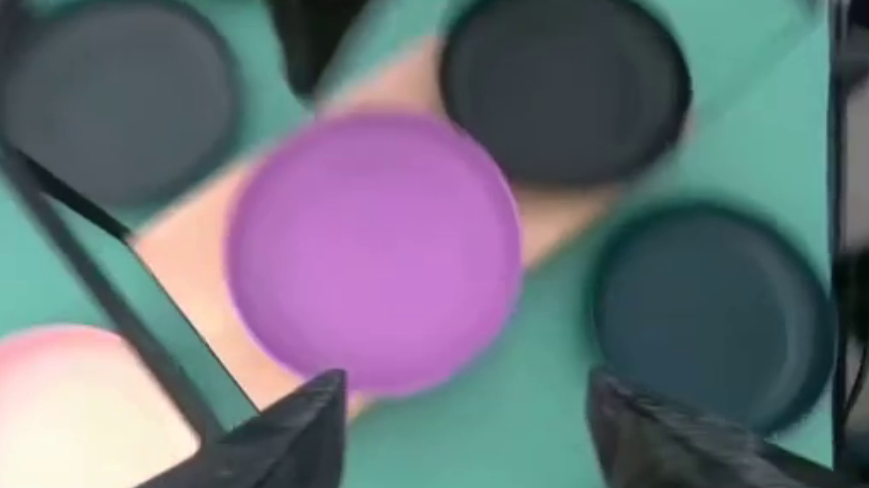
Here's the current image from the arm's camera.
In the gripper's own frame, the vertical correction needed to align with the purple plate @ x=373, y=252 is 0.05 metres down.
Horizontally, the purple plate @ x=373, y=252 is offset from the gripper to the left.
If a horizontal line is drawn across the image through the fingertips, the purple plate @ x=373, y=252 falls above it.
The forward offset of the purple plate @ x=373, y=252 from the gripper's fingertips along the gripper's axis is 0.28 metres.
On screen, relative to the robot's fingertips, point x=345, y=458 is lower.
